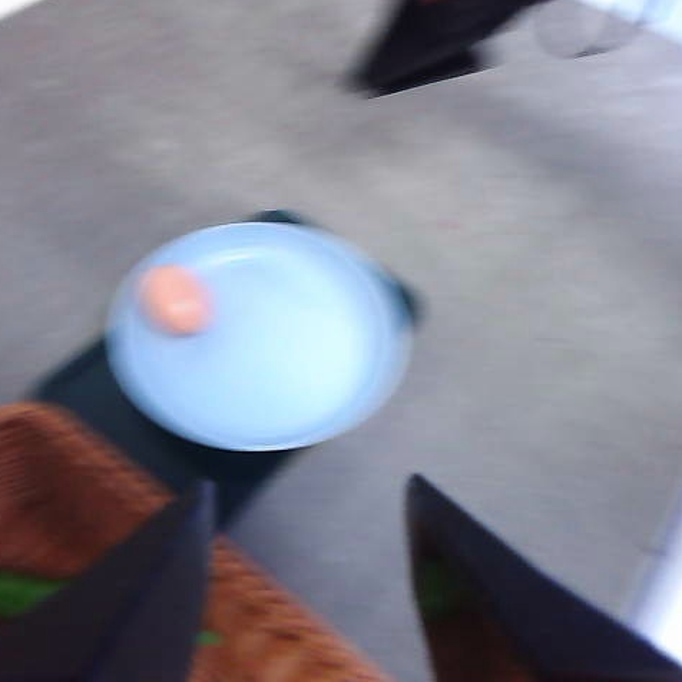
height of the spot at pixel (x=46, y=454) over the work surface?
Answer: About 4.6 centimetres.
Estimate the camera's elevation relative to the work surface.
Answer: About 41.3 centimetres.
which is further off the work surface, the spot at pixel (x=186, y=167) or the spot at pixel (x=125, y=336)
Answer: The spot at pixel (x=125, y=336).
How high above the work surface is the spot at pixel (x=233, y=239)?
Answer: About 1.9 centimetres.
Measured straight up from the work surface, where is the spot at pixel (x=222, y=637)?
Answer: About 2.0 centimetres.
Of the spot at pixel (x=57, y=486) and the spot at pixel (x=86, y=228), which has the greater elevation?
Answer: The spot at pixel (x=57, y=486).
